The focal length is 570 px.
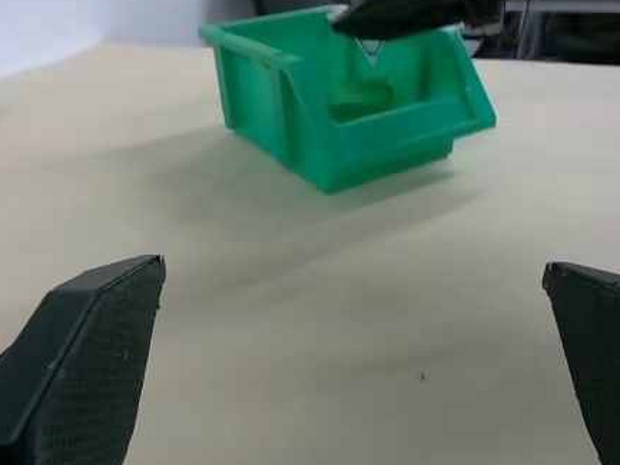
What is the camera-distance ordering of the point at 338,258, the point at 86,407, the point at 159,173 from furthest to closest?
the point at 159,173, the point at 338,258, the point at 86,407

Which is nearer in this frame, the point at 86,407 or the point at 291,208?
the point at 86,407

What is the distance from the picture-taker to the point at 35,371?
6.3 centimetres

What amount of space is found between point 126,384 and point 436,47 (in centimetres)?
38.1

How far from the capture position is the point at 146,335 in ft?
0.30

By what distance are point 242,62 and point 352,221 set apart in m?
0.15

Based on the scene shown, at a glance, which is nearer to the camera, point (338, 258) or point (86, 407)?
point (86, 407)

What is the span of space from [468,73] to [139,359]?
0.36 metres

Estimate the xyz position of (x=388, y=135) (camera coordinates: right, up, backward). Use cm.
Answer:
(4.9, 6.1, -35.3)

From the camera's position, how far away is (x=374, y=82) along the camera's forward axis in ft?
1.50

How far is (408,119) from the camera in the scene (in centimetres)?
35.9

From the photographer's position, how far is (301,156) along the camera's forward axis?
0.37 metres

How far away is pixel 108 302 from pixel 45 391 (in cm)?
1.8

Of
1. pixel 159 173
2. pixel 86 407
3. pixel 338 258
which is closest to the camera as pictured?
pixel 86 407

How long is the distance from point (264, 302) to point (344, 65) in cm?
26.1

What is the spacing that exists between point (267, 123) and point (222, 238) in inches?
4.54

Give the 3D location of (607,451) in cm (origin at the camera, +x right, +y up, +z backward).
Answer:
(4.3, -3.2, -8.0)

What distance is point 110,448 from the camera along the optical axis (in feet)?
0.24

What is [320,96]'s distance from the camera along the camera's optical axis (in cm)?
33.3

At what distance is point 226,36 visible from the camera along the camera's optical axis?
1.290 ft

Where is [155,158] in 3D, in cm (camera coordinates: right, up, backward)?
(-11.6, 5.6, -42.7)

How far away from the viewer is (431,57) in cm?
41.4

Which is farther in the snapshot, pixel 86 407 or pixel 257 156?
pixel 257 156
